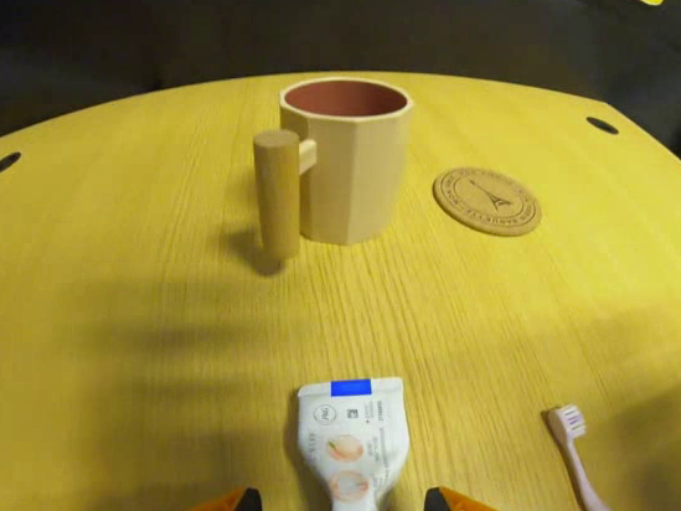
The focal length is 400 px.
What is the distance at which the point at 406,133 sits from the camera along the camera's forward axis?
0.231 meters

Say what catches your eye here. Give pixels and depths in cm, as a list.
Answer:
- beige cup [347, 156]: 21.8 cm
- pale pink toothbrush [582, 481]: 14.7 cm
- peg-like handle [277, 192]: 19.6 cm
- yellow wooden desktop [52, 361]: 19.2 cm
- round brown coaster [488, 201]: 30.9 cm

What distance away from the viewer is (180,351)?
204 mm

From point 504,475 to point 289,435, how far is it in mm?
112

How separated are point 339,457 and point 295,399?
0.052 meters

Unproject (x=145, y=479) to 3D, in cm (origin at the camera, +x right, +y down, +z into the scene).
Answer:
(-9.9, 12.0, 14.9)

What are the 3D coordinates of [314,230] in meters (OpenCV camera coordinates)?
(-0.017, -0.019, 0.262)

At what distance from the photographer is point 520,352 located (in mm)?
210

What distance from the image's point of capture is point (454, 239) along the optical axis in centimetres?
27.7

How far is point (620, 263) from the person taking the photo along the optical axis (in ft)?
0.897

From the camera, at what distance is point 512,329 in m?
0.222

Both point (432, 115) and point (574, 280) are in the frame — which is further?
point (432, 115)

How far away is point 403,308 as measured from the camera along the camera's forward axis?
0.231 meters

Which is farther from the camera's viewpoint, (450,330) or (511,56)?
(511,56)

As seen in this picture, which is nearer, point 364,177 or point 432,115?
point 364,177

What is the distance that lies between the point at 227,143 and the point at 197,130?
2.12 inches

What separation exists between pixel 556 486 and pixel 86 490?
0.249 meters

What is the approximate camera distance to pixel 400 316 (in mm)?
226
